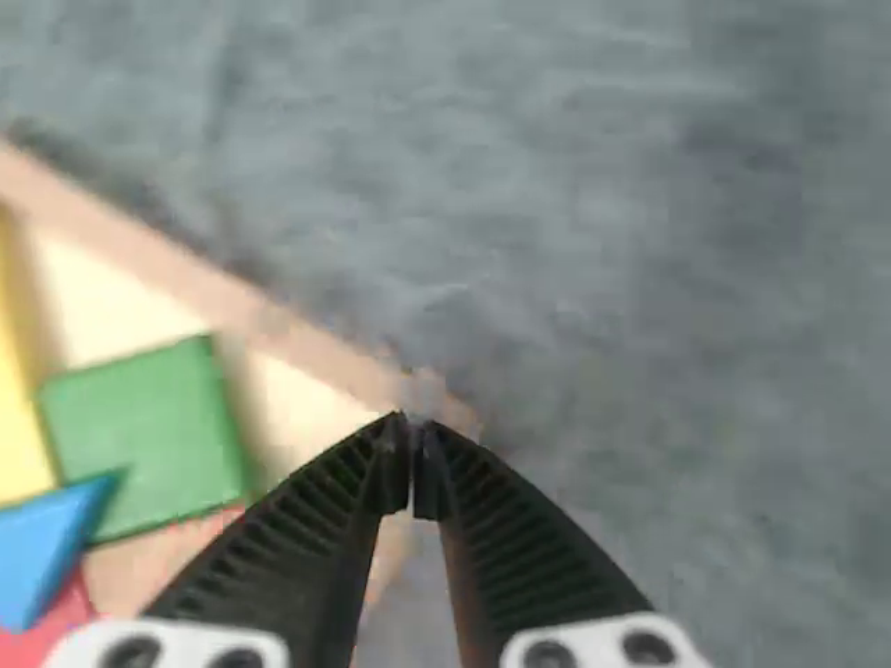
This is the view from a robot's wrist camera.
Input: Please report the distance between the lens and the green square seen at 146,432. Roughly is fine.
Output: 13 centimeters.
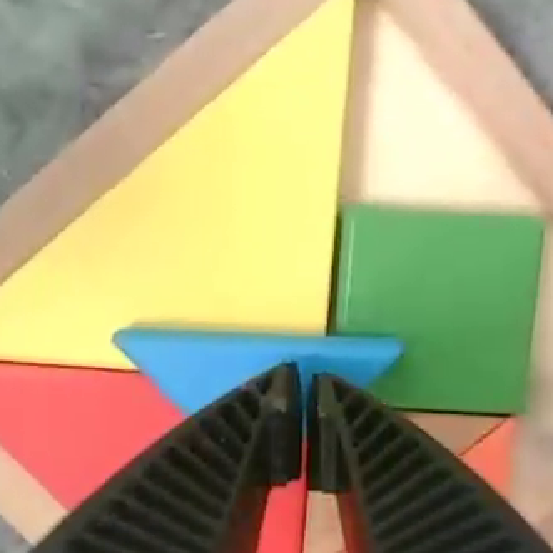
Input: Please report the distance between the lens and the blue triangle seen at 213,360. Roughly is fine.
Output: 14 centimeters.
